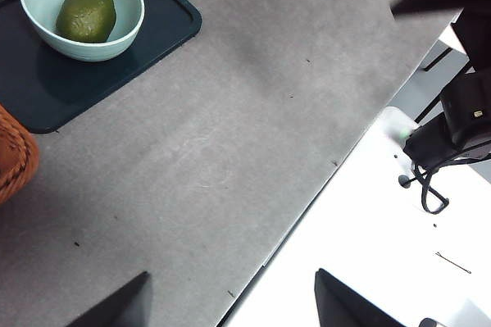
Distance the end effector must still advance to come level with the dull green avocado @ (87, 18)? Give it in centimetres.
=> Close to 33.5 cm.
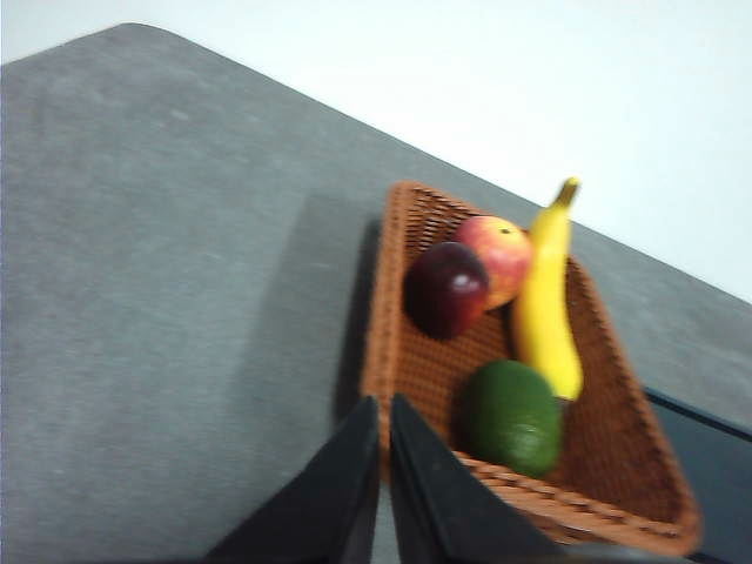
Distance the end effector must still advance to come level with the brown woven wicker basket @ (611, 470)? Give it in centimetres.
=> Close to 16.2 cm.
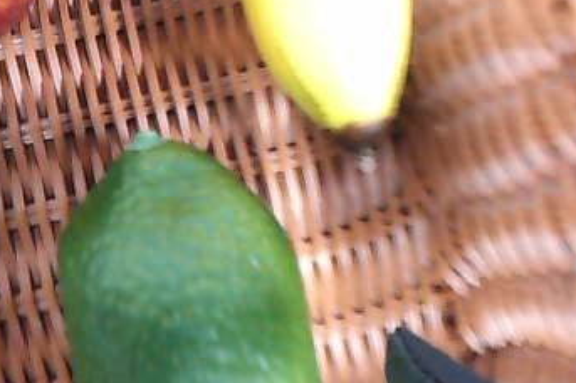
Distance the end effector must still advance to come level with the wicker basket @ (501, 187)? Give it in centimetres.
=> Close to 5.5 cm.
